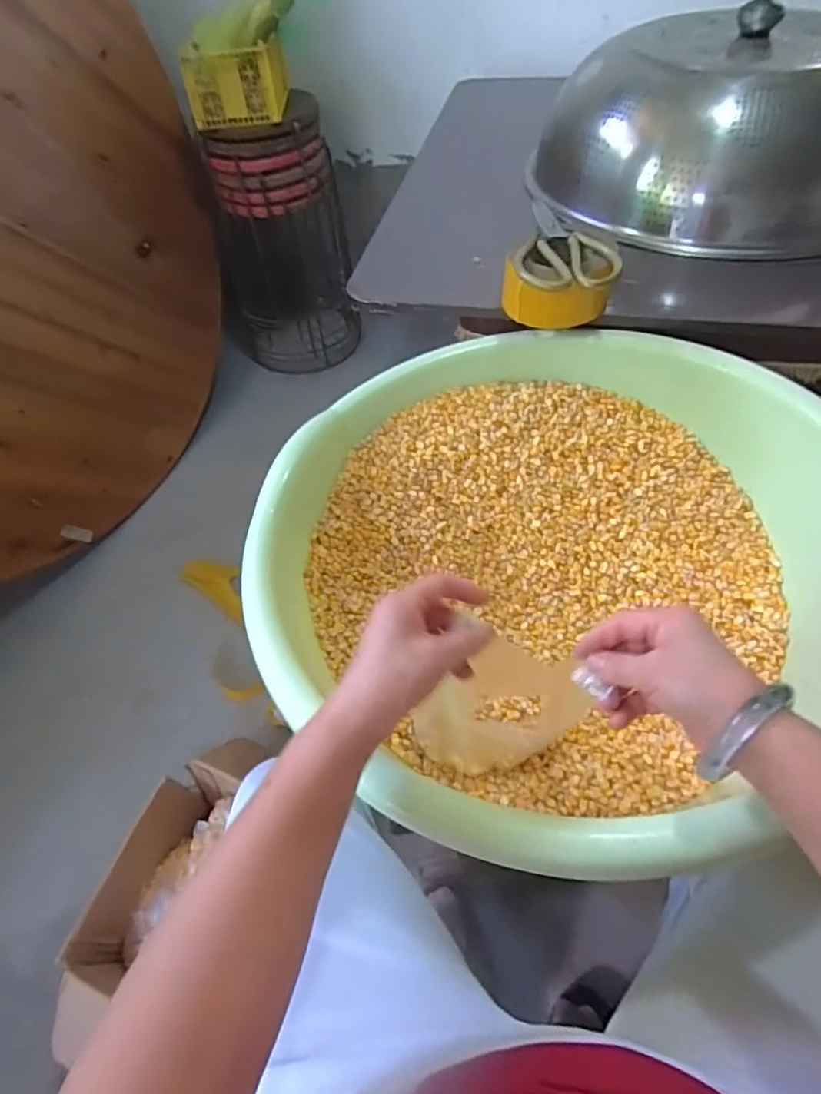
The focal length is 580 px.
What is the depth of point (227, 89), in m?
1.205
